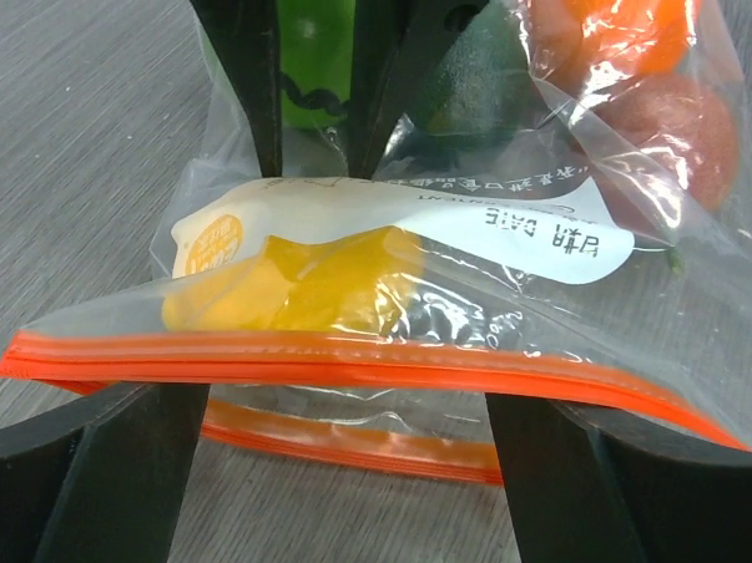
[request] Quick check: is the end effector to the left of the orange ball at 590,44? Answer yes or no.
[reply] Yes
[request] Would the gripper be moving away from the white label at 565,239 if it shifted to the right? Answer yes or no.
[reply] No
[request] In the image, to move the white label at 565,239 to the orange ball at 590,44, is the direction down or up?
[reply] Up
[request] To be at the orange ball at 590,44, must the white label at 565,239 go farther from the camera or closer to it?
[reply] Farther
